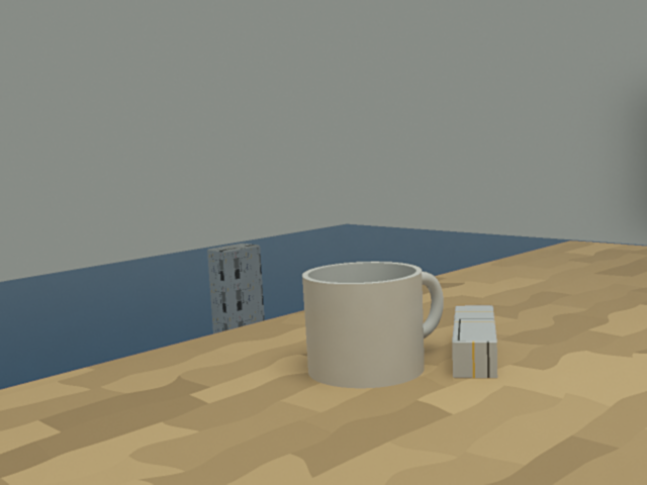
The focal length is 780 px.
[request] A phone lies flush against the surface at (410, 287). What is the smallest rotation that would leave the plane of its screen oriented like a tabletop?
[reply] 90°.
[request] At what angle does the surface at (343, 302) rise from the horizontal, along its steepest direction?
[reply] 90°.
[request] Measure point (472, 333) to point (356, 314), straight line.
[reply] 3.6 in.
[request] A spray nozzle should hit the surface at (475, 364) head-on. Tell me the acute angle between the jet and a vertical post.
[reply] 90°.
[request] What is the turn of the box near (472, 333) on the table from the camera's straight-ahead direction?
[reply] 11°.
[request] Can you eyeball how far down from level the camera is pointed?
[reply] 8°.
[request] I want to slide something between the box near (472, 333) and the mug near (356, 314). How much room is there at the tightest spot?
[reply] 0.4 in.
